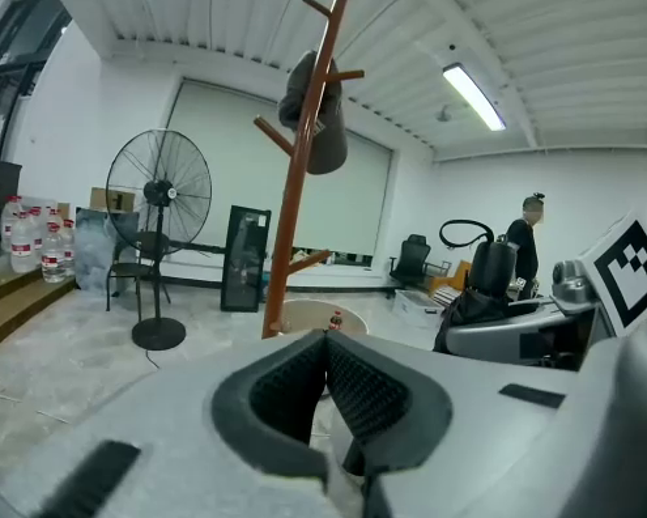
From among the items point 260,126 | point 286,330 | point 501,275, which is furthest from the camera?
point 286,330

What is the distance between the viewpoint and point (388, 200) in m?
3.29

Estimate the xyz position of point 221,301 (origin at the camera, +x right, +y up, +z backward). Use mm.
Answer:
(-1024, -448, -1873)

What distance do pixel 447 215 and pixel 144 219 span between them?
4.23 m

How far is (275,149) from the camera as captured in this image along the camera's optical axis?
242.7 cm

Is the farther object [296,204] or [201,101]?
[201,101]

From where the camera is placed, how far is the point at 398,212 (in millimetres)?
3327

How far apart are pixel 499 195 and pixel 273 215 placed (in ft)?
11.62

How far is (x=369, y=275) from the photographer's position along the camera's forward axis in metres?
3.34

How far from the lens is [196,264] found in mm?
2179

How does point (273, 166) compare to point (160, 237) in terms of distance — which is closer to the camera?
point (160, 237)

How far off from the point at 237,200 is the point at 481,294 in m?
2.71

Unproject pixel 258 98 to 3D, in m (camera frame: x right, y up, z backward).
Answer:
(-0.911, 2.178, -2.113)

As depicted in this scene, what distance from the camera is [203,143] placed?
203.8 centimetres

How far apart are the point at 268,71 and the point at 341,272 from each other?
122.56 inches

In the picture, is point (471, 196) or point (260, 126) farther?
point (471, 196)

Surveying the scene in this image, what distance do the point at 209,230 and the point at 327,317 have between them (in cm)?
191.3

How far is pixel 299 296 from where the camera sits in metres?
2.76

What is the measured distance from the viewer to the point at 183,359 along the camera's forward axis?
1137 millimetres

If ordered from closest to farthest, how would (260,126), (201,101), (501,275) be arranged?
(501,275), (260,126), (201,101)

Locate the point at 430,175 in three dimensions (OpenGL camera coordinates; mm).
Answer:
(2189, 1640, -3487)

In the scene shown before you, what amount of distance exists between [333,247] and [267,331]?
2.83m

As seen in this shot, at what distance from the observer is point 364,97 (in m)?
2.25
